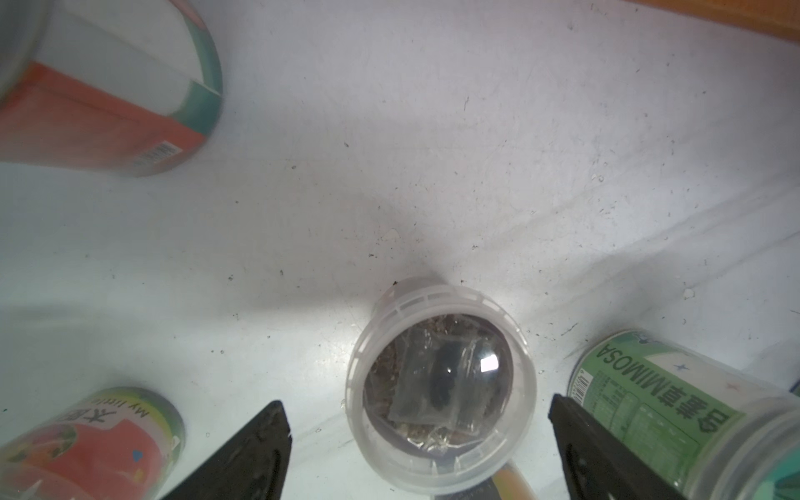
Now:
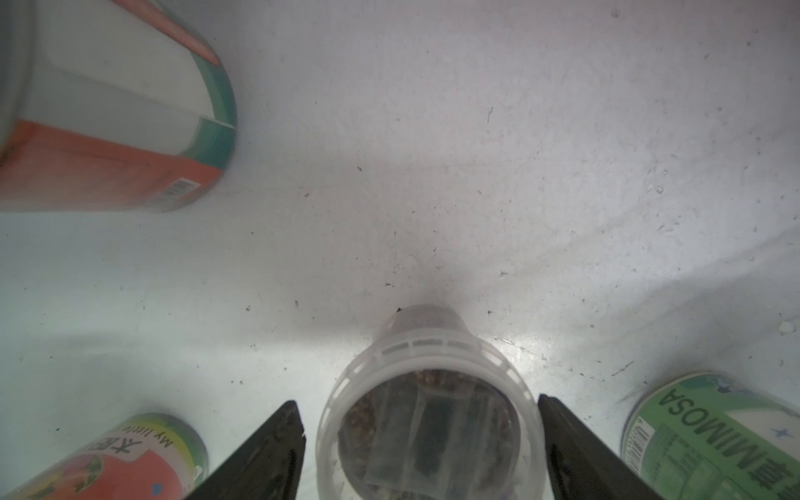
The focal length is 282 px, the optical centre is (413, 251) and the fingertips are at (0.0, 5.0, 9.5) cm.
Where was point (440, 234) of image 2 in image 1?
[420, 210]
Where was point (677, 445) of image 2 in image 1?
[609, 386]
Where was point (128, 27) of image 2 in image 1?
out of view
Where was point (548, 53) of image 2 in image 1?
[516, 54]
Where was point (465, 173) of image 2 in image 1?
[443, 155]
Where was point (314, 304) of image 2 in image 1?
[299, 274]
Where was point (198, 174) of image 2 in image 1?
[181, 139]
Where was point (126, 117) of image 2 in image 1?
[128, 71]
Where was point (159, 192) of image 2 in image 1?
[140, 154]
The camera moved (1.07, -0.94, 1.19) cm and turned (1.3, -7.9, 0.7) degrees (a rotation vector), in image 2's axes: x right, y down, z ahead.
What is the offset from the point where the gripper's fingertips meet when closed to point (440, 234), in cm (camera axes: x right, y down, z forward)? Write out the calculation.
Match in image 1: (420, 210)
Lens distortion: small
Without the rotation = (420, 210) rotated by (-1.3, 7.9, -0.7) degrees = (459, 216)
Shift in x = 459 - 440 = 19 px
Pixels from centre = 459 - 413 = 46 px
Depth = (focal length × move right - pixels from centre × move ahead) / shift = (282 × 1.07 - 46 × 1.19) / 19 = (301.74 - 54.74) / 19 = 247 / 19 = 13.0 cm
Right of the camera = (x - centre x) × depth / focal length = (440 - 413) × 13.0 / 282 = 1.2 cm
Down from the camera = (y - centre y) × depth / focal length = (234 - 251) × 13.0 / 282 = -0.8 cm
From the fingertips = (right, down, depth) - fingertips = (1.2, -0.8, 13.0) - (0.0, 5.0, 9.5) = (1.2, -5.8, 3.5) cm
Between the fingers? no
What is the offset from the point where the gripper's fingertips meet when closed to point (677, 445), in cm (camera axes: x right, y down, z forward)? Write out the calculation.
Match in image 1: (609, 386)
Lens distortion: small
Without the rotation = (609, 386) rotated by (-1.3, 7.9, -0.7) degrees = (678, 408)
Shift in y = 408 - 445 = -37 px
Pixels from centre = 408 - 251 = 157 px
Depth = (focal length × move down - pixels from centre × move ahead) / shift = (282 × (-0.94) - 157 × 1.19) / (-37) = (-265.08 - 186.83) / (-37) = -451.91 / (-37) = 12.2 cm
Right of the camera ≈ 11.5 cm
Down from the camera ≈ 7.9 cm
From the fingertips = (right, down, depth) - fingertips = (11.5, 7.9, 12.2) - (0.0, 5.0, 9.5) = (11.5, 2.9, 2.7) cm
Between the fingers? no
